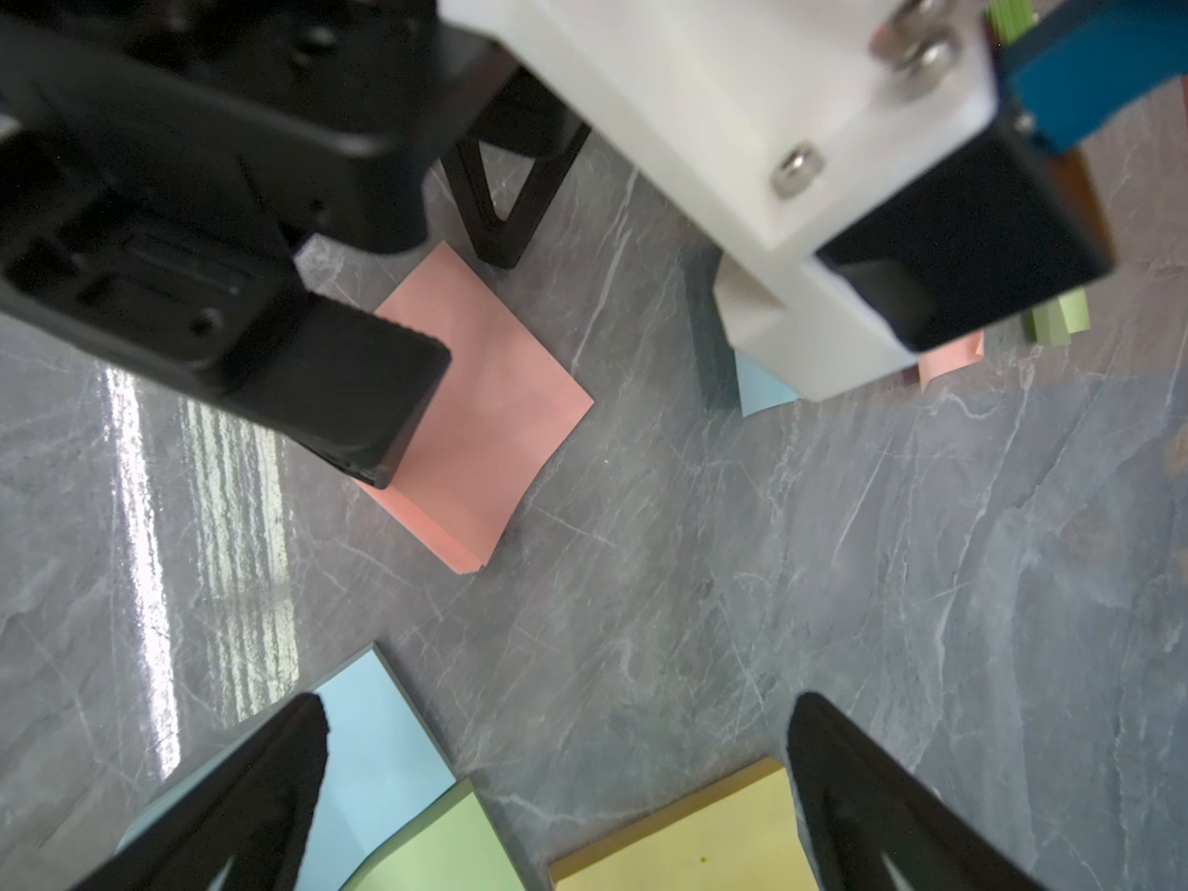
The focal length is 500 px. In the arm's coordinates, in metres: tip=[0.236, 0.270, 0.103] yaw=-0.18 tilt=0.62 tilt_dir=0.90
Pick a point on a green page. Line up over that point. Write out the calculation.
Green page: at (448, 852)
Going straight down, the gripper lands at: (480, 603)
Offset right in the image: about -0.010 m
Offset up in the image: about -0.073 m
Image right, in the arm's axes = (cos(yaw), sin(yaw)) = (cos(-0.18), sin(-0.18)) = (0.984, -0.179)
Image up, in the arm's axes = (-sin(yaw), cos(yaw)) = (0.179, 0.984)
Move = offset right * image right + offset up * image up = -0.010 * (0.984, -0.179) + (-0.073) * (0.179, 0.984) = (-0.023, -0.070) m
New position = tip + move = (0.236, 0.270) + (-0.023, -0.070) = (0.213, 0.200) m
Distance to move = sqrt((-0.023)^2 + (-0.070)^2) = 0.074 m
Lined up to begin with (within 0.02 m)? 0.074 >= 0.02, so no
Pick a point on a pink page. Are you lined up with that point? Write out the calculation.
Pink page: at (507, 406)
Going straight down, the gripper lands at: (480, 603)
Offset right in the image: about 0.007 m
Offset up in the image: about 0.066 m
Image right, in the arm's axes = (cos(yaw), sin(yaw)) = (cos(-0.18), sin(-0.18)) = (0.984, -0.179)
Image up, in the arm's axes = (-sin(yaw), cos(yaw)) = (0.179, 0.984)
Move = offset right * image right + offset up * image up = 0.007 * (0.984, -0.179) + 0.066 * (0.179, 0.984) = (0.019, 0.064) m
New position = tip + move = (0.236, 0.270) + (0.019, 0.064) = (0.255, 0.334) m
Distance to move = sqrt(0.019^2 + 0.064^2) = 0.067 m
Lined up (within 0.02 m)? 0.067 >= 0.02, so no
